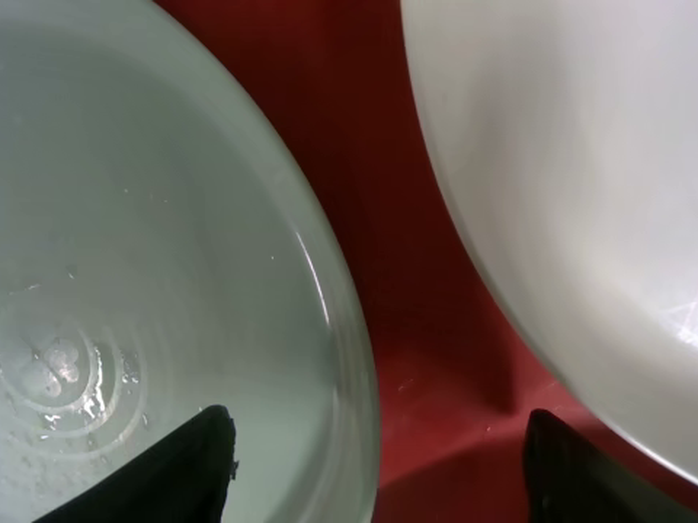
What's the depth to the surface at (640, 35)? 0.076 m
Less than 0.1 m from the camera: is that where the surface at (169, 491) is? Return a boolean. true
